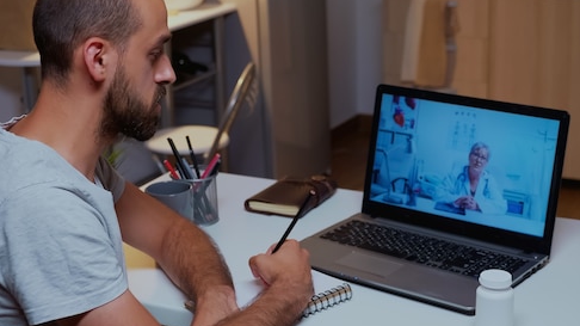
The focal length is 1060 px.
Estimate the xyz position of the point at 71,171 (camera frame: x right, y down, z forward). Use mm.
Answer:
(-297, 11, 1450)

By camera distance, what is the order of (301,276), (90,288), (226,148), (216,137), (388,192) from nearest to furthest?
(90,288)
(301,276)
(388,192)
(216,137)
(226,148)

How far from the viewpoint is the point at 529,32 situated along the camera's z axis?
13.9ft

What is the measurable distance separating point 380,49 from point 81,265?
4026 millimetres

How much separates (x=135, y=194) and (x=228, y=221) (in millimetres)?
237

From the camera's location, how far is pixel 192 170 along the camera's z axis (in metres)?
2.10

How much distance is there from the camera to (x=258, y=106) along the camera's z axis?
13.8 feet

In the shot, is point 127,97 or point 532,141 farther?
point 532,141

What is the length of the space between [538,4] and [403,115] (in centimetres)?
242

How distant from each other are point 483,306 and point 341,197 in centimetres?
70

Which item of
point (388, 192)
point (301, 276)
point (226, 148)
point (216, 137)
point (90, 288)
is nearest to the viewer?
point (90, 288)

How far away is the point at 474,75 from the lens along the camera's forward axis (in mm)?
4412

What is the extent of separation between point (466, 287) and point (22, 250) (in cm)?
70

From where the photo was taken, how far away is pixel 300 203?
2075 millimetres

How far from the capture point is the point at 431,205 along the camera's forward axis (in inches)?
75.5

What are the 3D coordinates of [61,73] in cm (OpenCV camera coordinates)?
(-31, -12, 147)

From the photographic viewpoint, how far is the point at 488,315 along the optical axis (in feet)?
4.93

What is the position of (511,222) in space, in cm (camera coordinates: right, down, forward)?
(38, 10, 182)

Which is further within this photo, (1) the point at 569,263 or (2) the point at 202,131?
(2) the point at 202,131

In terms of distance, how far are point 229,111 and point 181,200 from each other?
1373mm

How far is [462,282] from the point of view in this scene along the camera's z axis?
1.69 metres

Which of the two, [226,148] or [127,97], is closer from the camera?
[127,97]

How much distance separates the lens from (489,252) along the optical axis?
71.6 inches
